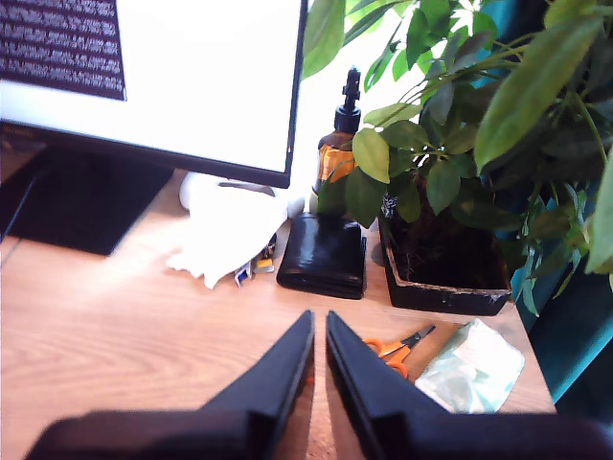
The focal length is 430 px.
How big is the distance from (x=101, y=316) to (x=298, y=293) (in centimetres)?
19.6

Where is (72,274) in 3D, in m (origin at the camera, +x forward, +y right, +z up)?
(0.462, -0.253, -0.047)

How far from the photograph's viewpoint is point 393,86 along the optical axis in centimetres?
50.5

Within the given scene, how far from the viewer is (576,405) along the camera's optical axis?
0.72 metres

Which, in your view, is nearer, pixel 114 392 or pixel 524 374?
pixel 114 392

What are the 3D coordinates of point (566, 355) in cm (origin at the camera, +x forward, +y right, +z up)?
(64.4, 37.3, -18.4)

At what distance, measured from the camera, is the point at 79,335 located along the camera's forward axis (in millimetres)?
407

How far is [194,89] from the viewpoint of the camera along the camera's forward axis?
38.7 cm

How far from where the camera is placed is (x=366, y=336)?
1.434ft

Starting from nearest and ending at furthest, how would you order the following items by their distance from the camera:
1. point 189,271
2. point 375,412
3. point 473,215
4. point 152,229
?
point 375,412 < point 473,215 < point 189,271 < point 152,229

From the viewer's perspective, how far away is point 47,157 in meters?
0.60

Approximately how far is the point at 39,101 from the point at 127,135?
0.292 ft

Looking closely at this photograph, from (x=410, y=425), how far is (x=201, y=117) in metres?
0.39

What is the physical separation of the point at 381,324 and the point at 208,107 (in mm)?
272

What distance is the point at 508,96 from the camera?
18.4 cm

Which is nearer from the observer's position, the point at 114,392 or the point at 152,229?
the point at 114,392

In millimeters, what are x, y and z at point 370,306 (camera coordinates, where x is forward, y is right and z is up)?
(469, 62, -82)

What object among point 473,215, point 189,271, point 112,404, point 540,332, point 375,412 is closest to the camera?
point 375,412

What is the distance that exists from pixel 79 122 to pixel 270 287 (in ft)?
0.82

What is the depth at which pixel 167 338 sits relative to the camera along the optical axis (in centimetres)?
41.4

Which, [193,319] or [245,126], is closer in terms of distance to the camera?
[245,126]

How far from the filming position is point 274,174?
419mm

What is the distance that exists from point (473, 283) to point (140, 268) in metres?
0.36
